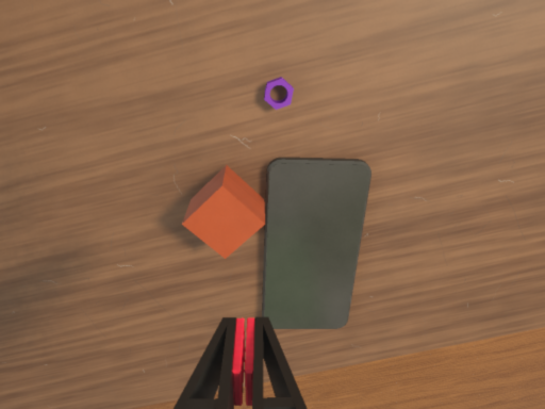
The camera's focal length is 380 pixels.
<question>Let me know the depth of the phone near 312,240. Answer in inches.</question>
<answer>The z-distance from the camera to the phone near 312,240 is 10.7 inches.</answer>
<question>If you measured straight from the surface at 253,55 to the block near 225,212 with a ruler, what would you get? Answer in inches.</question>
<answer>The vector from the surface at 253,55 to the block near 225,212 has a length of 3.7 inches.</answer>
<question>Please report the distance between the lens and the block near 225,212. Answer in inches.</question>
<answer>The block near 225,212 lies at roughly 9.0 inches from the camera.</answer>
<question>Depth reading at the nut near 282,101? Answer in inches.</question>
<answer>The nut near 282,101 lies at roughly 9.1 inches from the camera.</answer>
